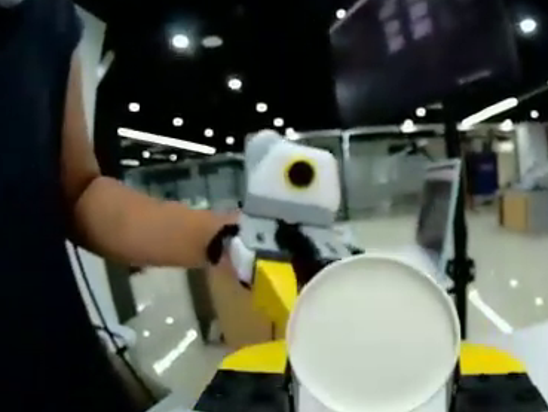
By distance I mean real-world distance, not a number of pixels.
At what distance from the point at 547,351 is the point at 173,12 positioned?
11.553 ft

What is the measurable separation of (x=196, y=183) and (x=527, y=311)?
5921mm

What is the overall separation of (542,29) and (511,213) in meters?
3.23

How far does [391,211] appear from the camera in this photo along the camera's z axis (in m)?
5.84

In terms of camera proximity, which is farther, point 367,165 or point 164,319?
point 367,165

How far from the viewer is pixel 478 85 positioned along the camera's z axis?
0.42m

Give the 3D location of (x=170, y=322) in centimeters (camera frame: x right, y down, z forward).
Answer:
(-102.8, 104.0, 270.1)

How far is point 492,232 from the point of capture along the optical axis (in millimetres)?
4509

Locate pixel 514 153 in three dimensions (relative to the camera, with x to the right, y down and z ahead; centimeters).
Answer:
(432.3, -100.0, 447.2)

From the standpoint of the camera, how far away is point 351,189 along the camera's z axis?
6141 mm

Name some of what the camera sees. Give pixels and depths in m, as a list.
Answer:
- cup (373, 338): 0.089 m

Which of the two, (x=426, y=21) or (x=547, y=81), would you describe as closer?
(x=426, y=21)

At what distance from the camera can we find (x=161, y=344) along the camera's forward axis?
2256 mm

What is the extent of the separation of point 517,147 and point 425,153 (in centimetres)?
189.0

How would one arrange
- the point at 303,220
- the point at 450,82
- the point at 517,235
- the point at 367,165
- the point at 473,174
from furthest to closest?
the point at 367,165 > the point at 473,174 > the point at 517,235 > the point at 450,82 > the point at 303,220

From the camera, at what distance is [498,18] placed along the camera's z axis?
1.097 ft

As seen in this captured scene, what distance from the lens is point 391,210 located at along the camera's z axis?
584.8 centimetres

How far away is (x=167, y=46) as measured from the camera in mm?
3244
